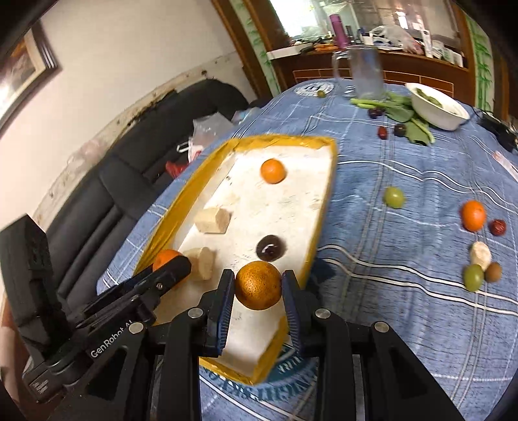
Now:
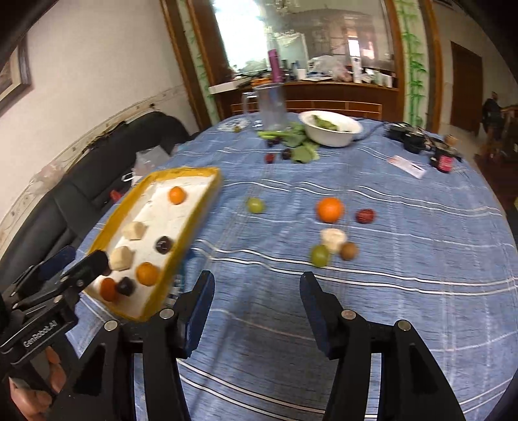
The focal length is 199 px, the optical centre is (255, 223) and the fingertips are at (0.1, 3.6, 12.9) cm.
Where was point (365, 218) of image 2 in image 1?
[499, 230]
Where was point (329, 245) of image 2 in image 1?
[482, 265]
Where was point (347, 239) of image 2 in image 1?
[491, 257]
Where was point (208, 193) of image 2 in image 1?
[332, 172]
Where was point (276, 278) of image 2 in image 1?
[433, 305]
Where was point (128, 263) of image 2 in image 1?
[209, 269]
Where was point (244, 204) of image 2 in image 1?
[376, 193]
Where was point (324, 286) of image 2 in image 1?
[472, 315]
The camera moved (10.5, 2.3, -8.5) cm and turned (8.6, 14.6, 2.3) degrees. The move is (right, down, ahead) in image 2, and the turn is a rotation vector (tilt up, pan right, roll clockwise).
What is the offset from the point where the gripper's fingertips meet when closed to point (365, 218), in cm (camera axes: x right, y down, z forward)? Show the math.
In image 1: (499, 230)
Lens distortion: too large to triangulate
Depth ≈ 24.1 cm
Right of the camera ≈ 14.9 cm
Down from the camera ≈ -0.7 cm
From the fingertips = (right, down, depth) − fingertips = (14.9, -0.7, 24.1) − (0.1, 3.6, 12.9) = (14.8, -4.3, 11.2) cm
Between the fingers? no
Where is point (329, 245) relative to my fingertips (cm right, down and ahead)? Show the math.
In image 1: (482, 265)
Lens distortion: too large to triangulate
Depth ≈ 22.5 cm
Right of the camera ≈ 8.8 cm
Down from the camera ≈ 2.7 cm
From the fingertips = (right, down, depth) − fingertips = (8.8, 2.7, 22.5) − (0.1, 3.6, 12.9) = (8.7, -0.9, 9.6) cm
Between the fingers? no
